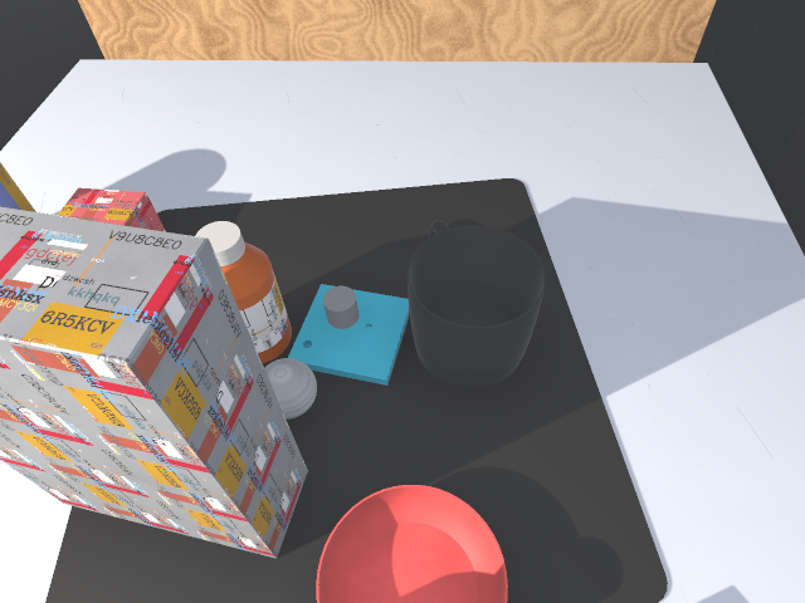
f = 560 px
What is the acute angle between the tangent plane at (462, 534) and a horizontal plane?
45°
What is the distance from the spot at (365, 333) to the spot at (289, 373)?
80 mm
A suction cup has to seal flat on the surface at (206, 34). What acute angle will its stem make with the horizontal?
0°
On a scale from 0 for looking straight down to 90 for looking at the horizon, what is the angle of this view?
39°
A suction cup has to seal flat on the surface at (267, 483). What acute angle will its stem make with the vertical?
90°
